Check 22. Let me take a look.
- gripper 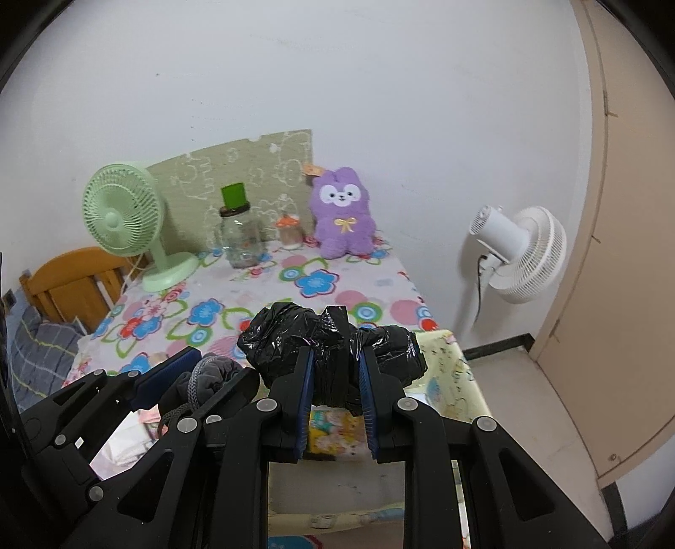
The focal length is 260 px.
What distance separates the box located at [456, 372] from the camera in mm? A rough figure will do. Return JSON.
{"answer_mm": 205}

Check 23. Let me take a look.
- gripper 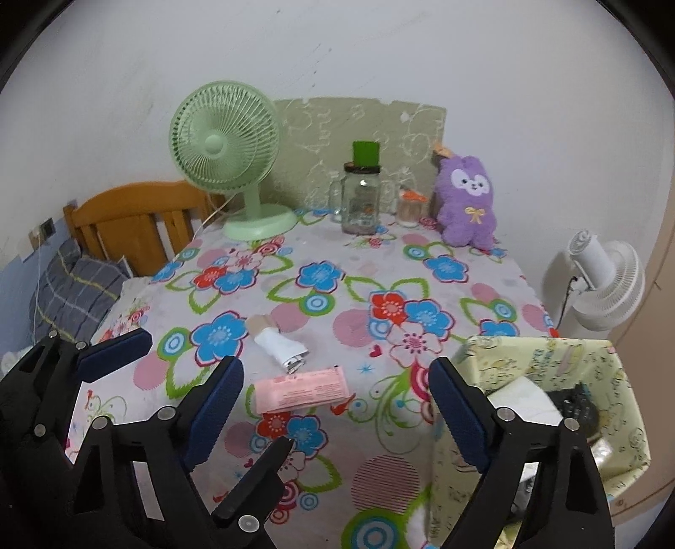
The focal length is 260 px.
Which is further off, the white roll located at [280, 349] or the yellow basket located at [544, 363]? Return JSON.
{"answer": "white roll"}

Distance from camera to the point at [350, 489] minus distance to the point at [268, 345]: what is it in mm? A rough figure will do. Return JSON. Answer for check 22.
{"answer_mm": 60}

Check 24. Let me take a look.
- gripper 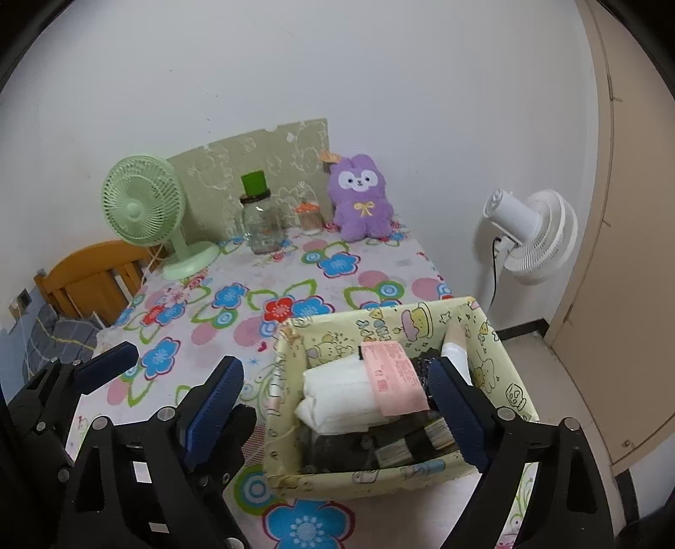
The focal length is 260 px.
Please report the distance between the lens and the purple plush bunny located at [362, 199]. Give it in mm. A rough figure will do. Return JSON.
{"answer_mm": 551}

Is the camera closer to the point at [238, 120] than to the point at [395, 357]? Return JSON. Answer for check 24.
{"answer": false}

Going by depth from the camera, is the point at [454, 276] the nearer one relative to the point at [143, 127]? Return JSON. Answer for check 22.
{"answer": false}

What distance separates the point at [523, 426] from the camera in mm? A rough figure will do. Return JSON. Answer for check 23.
{"answer_mm": 58}

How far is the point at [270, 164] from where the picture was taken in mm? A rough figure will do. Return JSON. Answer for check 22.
{"answer_mm": 578}

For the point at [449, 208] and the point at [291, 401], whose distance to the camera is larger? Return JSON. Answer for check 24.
{"answer": "point at [449, 208]"}

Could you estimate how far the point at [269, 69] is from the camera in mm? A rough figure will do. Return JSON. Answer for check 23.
{"answer_mm": 431}

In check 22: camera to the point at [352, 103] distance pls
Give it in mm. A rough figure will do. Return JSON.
{"answer_mm": 510}

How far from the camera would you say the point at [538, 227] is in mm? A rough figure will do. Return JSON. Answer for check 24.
{"answer_mm": 518}

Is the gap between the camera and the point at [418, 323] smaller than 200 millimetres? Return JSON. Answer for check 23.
{"answer": false}

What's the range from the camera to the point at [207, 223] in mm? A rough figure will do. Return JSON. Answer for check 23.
{"answer_mm": 634}

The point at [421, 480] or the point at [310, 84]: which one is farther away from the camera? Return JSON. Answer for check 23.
{"answer": "point at [310, 84]"}

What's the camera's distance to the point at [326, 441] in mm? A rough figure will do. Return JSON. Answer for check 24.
{"answer_mm": 180}

